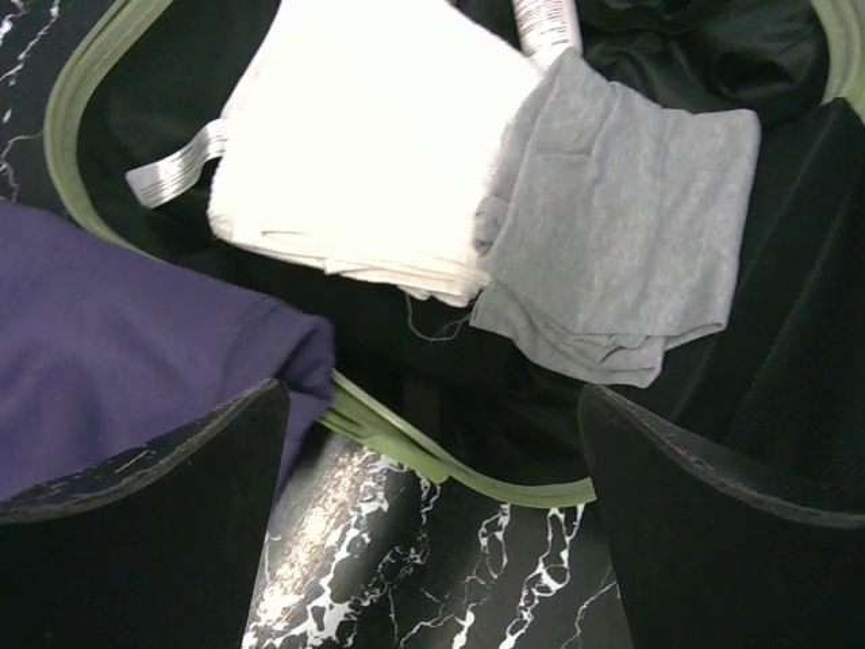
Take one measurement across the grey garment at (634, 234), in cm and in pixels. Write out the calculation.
Actual size ~ 15.5 cm
Edges: (492, 185), (737, 270)
Apparent size = sqrt((737 - 492)**2 + (270 - 185)**2) = 259 px
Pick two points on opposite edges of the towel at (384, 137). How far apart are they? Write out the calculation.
Actual size ~ 18.1 cm
Edges: (232, 99), (494, 165)
Apparent size = sqrt((494 - 232)**2 + (165 - 99)**2) = 270 px
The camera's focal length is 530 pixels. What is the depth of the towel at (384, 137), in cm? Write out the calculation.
Depth = focal length * actual size / apparent size = 530 * 18.1 / 270 = 35.5 cm
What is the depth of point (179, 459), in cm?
9.2
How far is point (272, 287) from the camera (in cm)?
32.7
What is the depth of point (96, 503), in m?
0.070
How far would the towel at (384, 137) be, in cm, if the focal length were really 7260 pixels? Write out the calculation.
Depth = focal length * actual size / apparent size = 7260 * 18.1 / 270 = 486.7 cm
